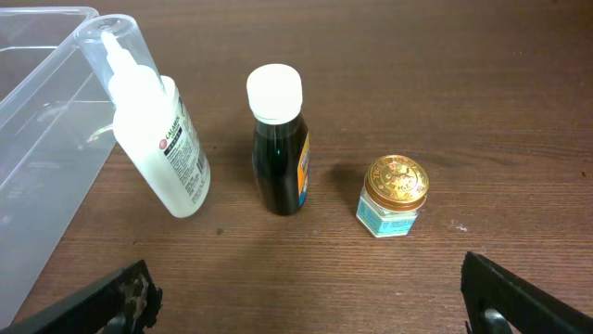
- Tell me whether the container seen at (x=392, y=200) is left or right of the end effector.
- Right
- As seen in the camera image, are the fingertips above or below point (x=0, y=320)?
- Above
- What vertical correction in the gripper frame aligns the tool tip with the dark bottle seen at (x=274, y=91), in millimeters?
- Up by 40 millimeters
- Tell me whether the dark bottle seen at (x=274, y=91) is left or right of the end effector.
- Left
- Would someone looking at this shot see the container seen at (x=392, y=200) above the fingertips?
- Yes
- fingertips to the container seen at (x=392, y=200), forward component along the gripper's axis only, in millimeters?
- 89 millimeters
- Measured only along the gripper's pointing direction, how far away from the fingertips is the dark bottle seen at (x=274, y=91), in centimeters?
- 9.2 centimeters
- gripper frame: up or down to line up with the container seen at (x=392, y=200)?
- Down
